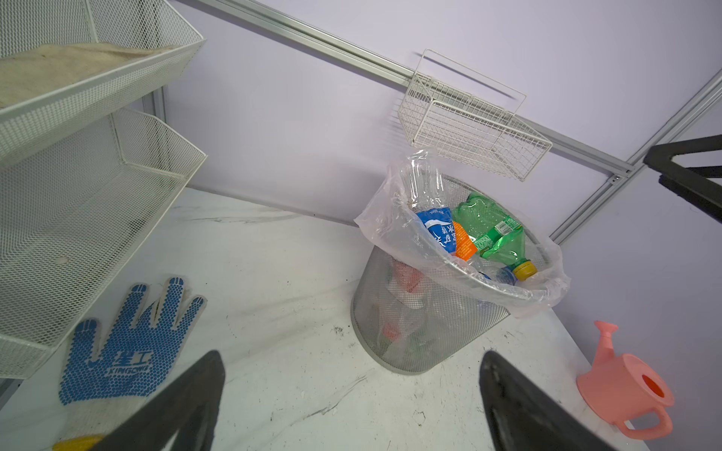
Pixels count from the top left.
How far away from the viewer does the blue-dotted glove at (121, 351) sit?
0.361 m

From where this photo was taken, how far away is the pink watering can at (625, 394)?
0.522 m

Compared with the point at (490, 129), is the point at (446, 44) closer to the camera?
Yes

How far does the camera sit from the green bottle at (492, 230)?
0.432 m

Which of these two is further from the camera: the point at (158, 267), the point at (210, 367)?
The point at (158, 267)

